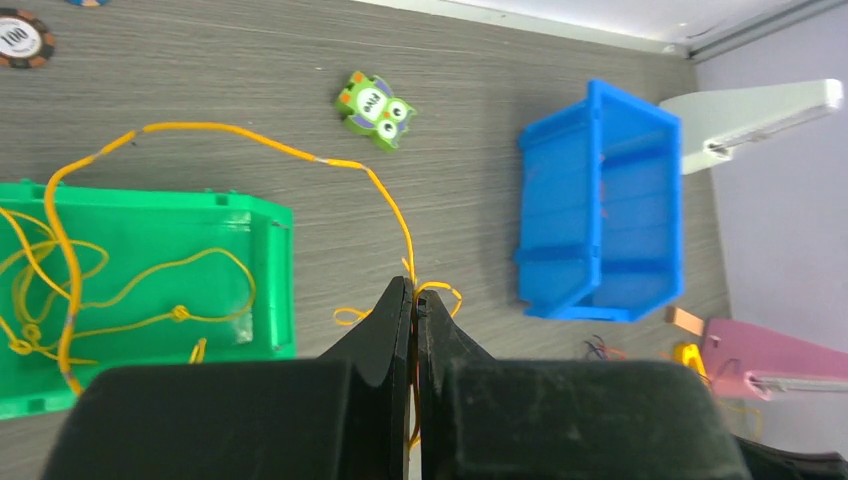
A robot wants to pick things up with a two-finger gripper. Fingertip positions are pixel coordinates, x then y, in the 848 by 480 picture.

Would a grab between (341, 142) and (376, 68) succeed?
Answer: Yes

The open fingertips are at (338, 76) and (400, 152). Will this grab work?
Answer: Yes

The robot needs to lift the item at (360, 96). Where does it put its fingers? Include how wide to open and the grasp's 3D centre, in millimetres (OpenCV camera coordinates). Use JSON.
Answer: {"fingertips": [[332, 126], [407, 99]], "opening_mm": 88, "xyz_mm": [-50, -124, 416]}

